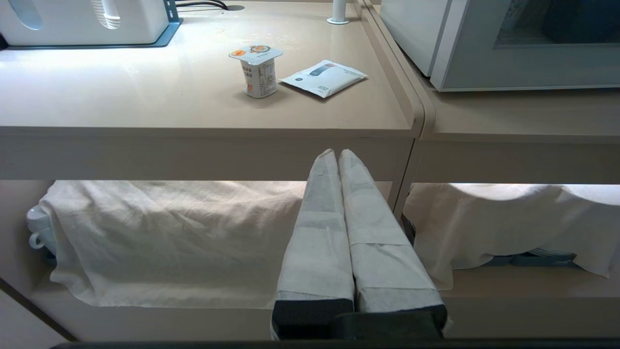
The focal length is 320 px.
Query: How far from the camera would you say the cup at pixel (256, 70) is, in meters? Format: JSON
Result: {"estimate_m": 0.452}
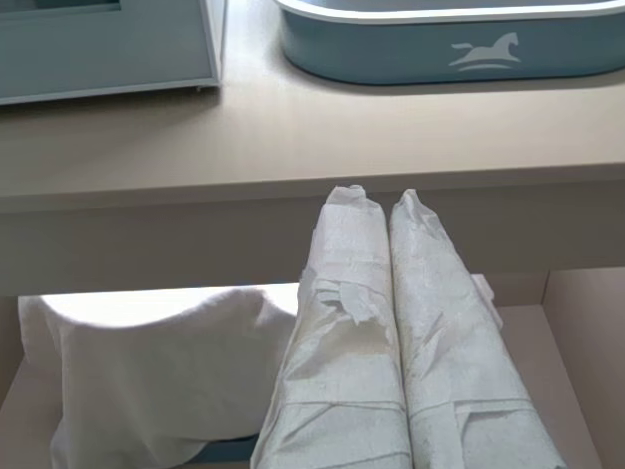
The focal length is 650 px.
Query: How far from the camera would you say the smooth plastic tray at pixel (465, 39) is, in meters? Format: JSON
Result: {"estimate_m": 0.515}
